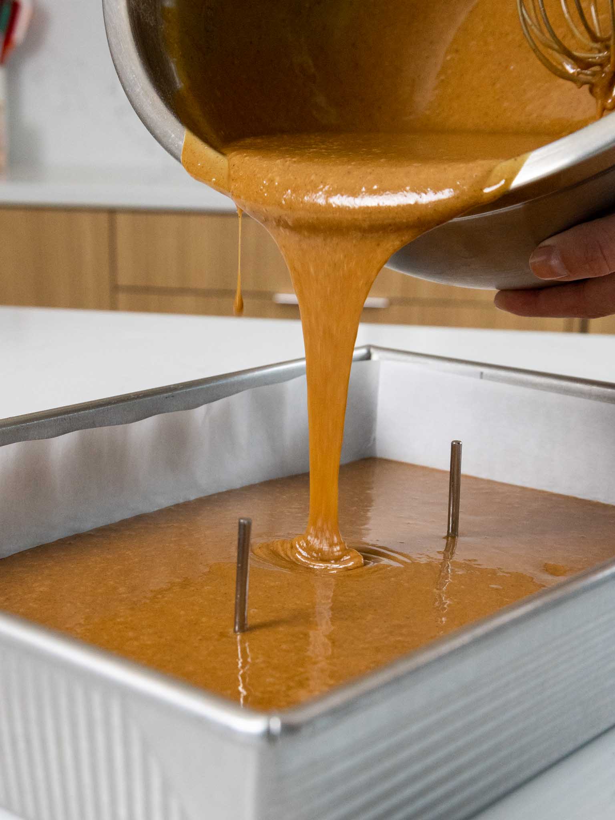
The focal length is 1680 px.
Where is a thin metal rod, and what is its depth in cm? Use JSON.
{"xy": [242, 575], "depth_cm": 66.7}
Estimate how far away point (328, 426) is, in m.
0.781
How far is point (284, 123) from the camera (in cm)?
82.1
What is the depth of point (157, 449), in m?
0.835
